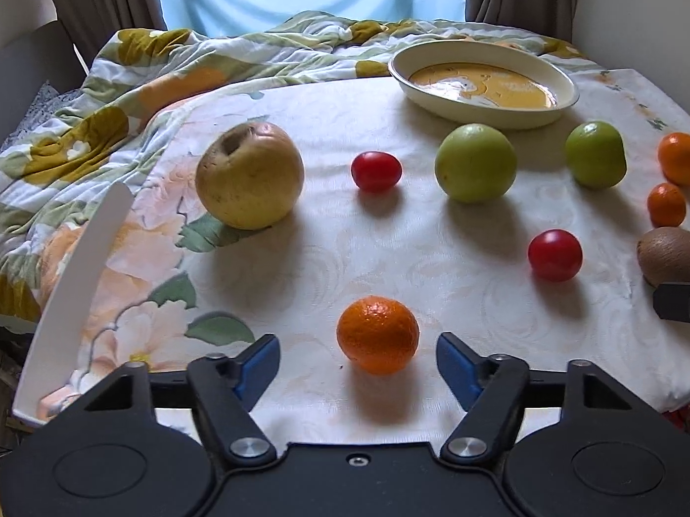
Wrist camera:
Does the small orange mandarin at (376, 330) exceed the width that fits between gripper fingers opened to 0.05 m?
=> nope
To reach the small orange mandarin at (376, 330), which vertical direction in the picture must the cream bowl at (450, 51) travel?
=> down
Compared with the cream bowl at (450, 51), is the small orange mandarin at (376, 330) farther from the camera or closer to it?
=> closer
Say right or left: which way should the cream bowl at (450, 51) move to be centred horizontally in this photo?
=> left
